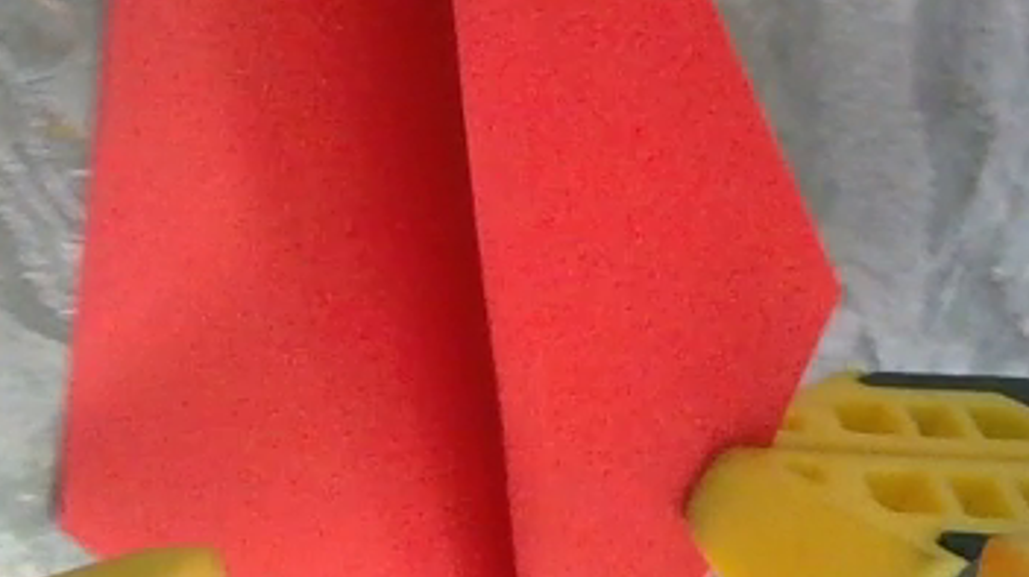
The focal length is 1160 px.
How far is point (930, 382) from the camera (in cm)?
20.4
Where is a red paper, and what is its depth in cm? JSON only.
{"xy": [406, 361], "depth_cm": 17.2}
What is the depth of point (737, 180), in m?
0.16
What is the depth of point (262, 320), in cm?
15.9
